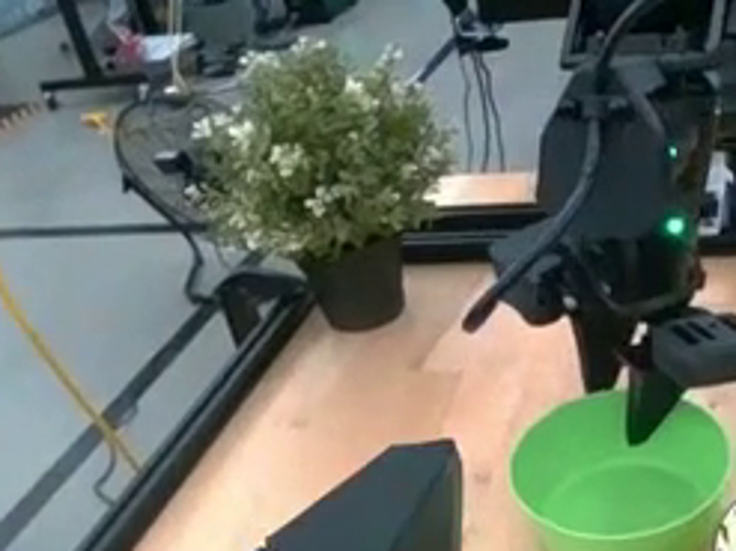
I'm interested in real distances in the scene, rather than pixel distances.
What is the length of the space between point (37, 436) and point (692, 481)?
83.00 inches

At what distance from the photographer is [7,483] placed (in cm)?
223.6

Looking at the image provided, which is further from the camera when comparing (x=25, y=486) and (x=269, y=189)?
(x=25, y=486)

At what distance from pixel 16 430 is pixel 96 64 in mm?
2785

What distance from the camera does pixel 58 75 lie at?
5082mm

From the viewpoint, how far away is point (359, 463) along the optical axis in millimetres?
629

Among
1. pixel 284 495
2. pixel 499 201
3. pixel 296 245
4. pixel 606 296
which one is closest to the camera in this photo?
pixel 606 296

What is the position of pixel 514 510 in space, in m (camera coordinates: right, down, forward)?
(0.086, 0.137, 0.553)

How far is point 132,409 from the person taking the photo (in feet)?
7.825

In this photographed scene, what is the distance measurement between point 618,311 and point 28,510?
1.926 m

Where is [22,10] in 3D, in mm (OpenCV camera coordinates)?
(-1852, -1450, 5614)

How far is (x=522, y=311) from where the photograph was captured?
0.484m

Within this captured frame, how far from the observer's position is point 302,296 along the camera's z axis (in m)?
0.801

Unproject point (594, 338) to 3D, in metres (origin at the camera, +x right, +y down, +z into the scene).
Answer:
(0.123, 0.034, 0.509)

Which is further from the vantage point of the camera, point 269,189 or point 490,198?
point 490,198

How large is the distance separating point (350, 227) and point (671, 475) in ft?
0.906

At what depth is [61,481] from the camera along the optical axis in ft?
7.213

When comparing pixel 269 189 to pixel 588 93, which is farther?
pixel 269 189

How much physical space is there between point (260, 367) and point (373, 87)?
0.229 m

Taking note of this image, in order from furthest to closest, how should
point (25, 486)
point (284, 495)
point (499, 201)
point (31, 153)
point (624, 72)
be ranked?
1. point (31, 153)
2. point (25, 486)
3. point (499, 201)
4. point (284, 495)
5. point (624, 72)

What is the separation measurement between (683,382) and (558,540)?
109 mm

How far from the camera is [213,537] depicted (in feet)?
1.969

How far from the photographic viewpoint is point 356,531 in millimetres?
79
